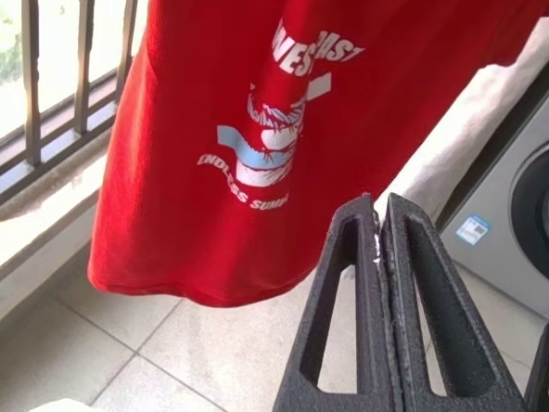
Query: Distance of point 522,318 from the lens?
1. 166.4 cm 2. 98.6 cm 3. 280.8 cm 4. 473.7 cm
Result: 1
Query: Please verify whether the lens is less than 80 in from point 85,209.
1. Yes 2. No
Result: 1
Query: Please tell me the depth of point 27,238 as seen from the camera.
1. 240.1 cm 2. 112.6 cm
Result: 2
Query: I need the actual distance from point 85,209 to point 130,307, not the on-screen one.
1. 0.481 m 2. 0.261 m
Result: 2
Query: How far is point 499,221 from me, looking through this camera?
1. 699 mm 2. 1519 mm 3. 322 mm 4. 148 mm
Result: 2
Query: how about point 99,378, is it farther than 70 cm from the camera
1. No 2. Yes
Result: 2
